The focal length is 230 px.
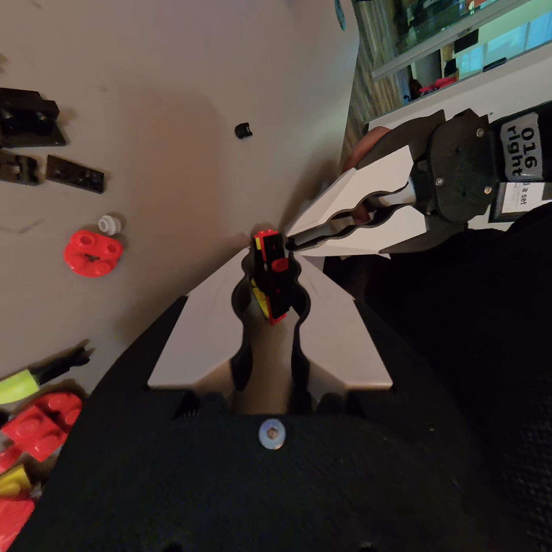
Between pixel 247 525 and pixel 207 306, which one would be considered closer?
pixel 247 525

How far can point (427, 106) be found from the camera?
2.22 meters

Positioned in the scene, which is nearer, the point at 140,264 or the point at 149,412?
the point at 149,412

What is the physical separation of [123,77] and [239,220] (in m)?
0.08

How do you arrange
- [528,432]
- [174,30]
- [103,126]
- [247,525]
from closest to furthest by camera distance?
[247,525] → [103,126] → [174,30] → [528,432]

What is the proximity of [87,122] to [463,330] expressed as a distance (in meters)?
0.28

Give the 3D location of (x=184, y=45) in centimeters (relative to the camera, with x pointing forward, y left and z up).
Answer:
(12.5, 4.9, 12.4)

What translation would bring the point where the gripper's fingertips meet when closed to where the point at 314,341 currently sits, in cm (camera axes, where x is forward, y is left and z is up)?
(-7.6, -1.3, -3.6)

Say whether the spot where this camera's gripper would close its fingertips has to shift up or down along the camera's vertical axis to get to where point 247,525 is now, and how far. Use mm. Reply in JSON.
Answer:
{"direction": "down", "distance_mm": 56}

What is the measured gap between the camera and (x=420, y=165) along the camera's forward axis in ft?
0.54

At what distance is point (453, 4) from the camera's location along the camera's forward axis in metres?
3.44

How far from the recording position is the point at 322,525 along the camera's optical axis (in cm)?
3.9

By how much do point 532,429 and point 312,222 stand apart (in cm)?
18.7

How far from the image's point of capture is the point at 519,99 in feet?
6.18

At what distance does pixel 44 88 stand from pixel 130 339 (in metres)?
0.10

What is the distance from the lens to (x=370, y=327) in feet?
0.27

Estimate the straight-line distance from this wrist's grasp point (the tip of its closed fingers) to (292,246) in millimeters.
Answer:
21

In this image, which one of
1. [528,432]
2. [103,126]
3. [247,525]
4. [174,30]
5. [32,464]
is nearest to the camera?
[247,525]

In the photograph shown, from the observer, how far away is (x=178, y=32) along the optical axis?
0.401 ft

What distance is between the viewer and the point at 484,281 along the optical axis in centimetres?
21.0

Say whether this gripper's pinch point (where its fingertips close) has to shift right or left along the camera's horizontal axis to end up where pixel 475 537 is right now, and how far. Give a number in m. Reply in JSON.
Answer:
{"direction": "right", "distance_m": 0.032}

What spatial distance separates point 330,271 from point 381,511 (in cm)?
24.8

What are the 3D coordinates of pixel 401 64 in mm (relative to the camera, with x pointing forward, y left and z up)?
(2952, -1596, 2695)

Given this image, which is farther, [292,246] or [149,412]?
[292,246]

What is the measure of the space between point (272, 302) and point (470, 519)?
122mm

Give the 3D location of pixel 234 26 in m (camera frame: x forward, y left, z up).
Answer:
(0.154, 0.028, 0.167)

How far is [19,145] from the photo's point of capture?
0.244ft
